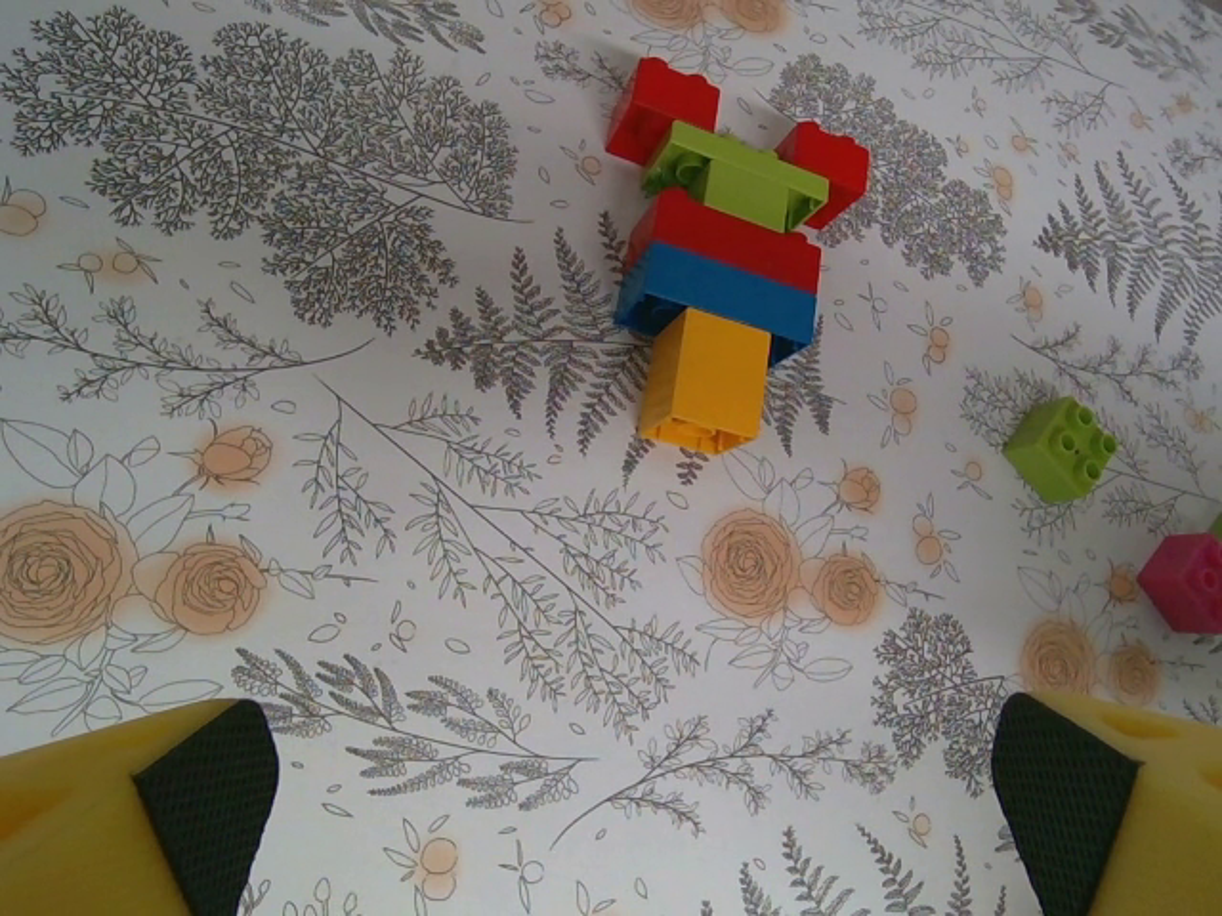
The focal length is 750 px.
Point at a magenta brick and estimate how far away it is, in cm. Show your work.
Location: (1180, 577)
Opposite edges: (1179, 535), (1179, 630)
Apparent size = 630 − 535 = 95 px
True size ≈ 4.2 cm
Depth = focal length × true size ÷ apparent size = 750 × 4.2 ÷ 95 = 33.2 cm
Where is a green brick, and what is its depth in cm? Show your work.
Location: (1058, 449)
Opposite edges: (1027, 415), (1096, 484)
Apparent size = √((1096 − 1027)² + (484 − 415)²) = 98 px
True size ≈ 3.9 cm
Depth = focal length × true size ÷ apparent size = 750 × 3.9 ÷ 98 = 29.8 cm
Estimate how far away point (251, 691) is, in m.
0.214
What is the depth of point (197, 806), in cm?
7.9
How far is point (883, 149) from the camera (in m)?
0.328
